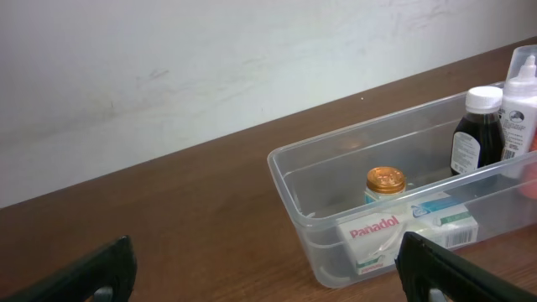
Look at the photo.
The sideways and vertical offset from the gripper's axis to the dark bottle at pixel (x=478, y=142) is 23 centimetres to the right and 5 centimetres down.
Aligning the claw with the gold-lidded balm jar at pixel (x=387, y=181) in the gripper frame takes 13 centimetres to the right and 8 centimetres down.
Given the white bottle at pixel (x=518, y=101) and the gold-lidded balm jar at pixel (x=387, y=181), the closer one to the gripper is the gold-lidded balm jar.
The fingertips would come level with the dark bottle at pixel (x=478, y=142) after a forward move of 20 centimetres.
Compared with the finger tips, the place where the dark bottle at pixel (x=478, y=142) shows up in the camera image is higher.
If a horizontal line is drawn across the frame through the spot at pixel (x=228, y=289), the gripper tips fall above it.
